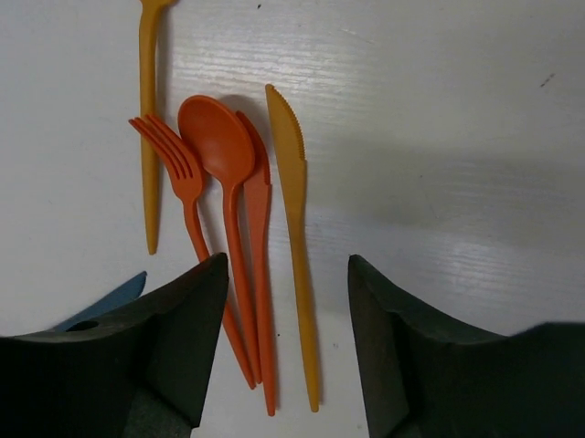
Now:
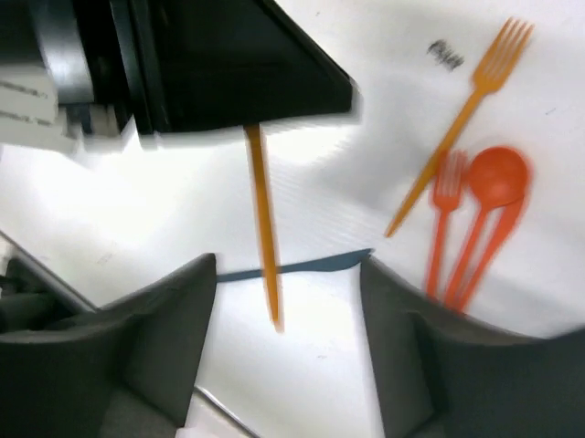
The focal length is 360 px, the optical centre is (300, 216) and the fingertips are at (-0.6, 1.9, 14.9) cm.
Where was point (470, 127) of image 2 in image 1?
[173, 68]
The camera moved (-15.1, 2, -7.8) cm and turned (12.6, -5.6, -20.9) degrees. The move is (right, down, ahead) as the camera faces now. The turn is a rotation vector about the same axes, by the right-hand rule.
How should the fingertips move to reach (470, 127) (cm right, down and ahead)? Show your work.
In image 1: (173, 68)
Lens distortion: small
With the camera's turn undone = (173, 68) rotated by (-12.6, 5.6, 20.9) degrees = (260, 129)
Disparity in x = 260 − 470 = -210 px
Pixels from centre = 260 − 300 = -40 px
Depth = (focal length × move right − pixels from centre × move ahead) / disparity = (360 × (-15.1) − (-40) × (-7.8)) / (-210) = (-5436 − 312) / (-210) = -5748 / (-210) = 27.4 cm
Right of the camera ≈ 13.1 cm
Down from the camera ≈ -6.8 cm
Offset = (right, down, depth) − fingertips = (13.1, -6.8, 27.4) − (-0.6, 1.9, 14.9) = (13.7, -8.7, 12.5) cm
Between the fingers? no
